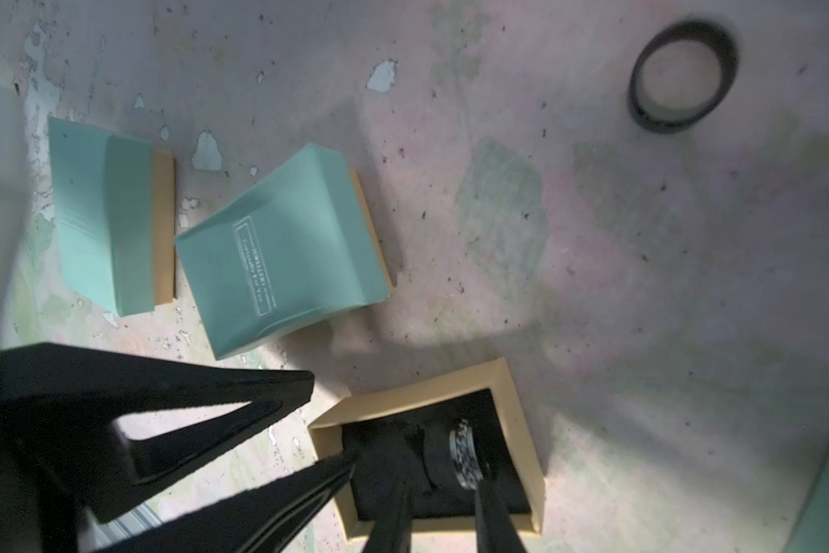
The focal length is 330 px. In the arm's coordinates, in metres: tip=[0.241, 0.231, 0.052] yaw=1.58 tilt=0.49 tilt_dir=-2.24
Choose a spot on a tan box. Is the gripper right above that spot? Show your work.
Tan box: pixel (516, 430)
Where the gripper would land: (459, 453)
Error right in the picture: about 0.018 m
Error up in the picture: about 0.009 m
Picture right, in the arm's axes = (cos(yaw), sin(yaw)) = (cos(1.58), sin(1.58)) = (-0.009, 1.000)
Picture up, in the arm's axes = (-sin(yaw), cos(yaw)) = (-1.000, -0.009)
Move = error right * picture right + error up * picture up = 0.018 * (-0.009, 1.000) + 0.009 * (-1.000, -0.009) = (-0.009, 0.018) m
Target = tip + move = (0.241, 0.231) + (-0.009, 0.018) = (0.232, 0.249) m
Distance to move = sqrt((-0.009)^2 + 0.018^2) = 0.02012 m
Lined up (within 0.02 m)? 0.02012 >= 0.02, so no
